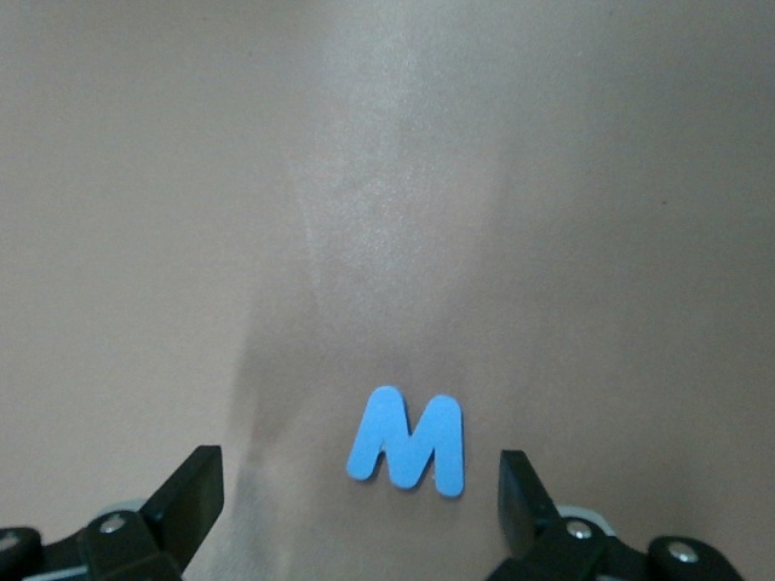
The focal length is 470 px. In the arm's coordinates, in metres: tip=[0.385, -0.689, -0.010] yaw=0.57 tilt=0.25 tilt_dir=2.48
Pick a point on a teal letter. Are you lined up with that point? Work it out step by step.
Teal letter: at (383, 432)
Spot straight below the gripper: (361, 473)
Error right in the image: about 0.009 m
Error up in the image: about 0.014 m
Image right, in the arm's axes = (cos(yaw), sin(yaw)) = (cos(0.57), sin(0.57)) = (0.842, 0.540)
Image up, in the arm's axes = (-sin(yaw), cos(yaw)) = (-0.540, 0.842)
Move = error right * image right + error up * image up = 0.009 * (0.842, 0.540) + 0.014 * (-0.540, 0.842) = (0.000, 0.017) m
New position = tip + move = (0.385, -0.689) + (0.000, 0.017) = (0.385, -0.672) m
Length of the move = sqrt(0.000^2 + 0.017^2) = 0.017 m
Lined up (within 0.02 m)? 0.017 < 0.02, so yes
